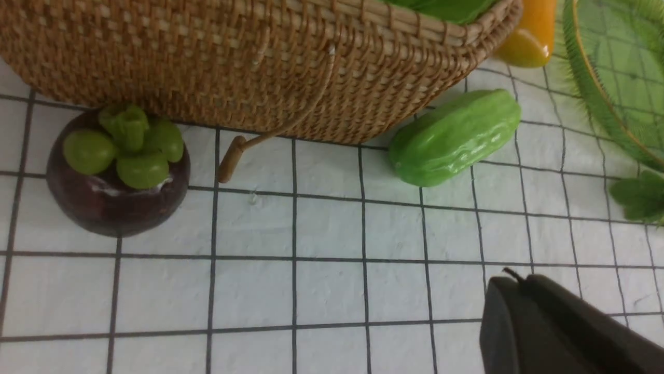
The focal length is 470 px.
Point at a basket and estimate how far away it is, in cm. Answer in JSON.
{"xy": [259, 62], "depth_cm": 21.3}
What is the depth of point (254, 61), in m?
0.212
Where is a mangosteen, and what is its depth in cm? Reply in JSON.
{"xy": [116, 171], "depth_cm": 21.1}
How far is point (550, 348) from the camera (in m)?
0.086
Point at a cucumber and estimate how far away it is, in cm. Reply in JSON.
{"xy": [456, 137], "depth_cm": 31.7}
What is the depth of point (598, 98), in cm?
44.5
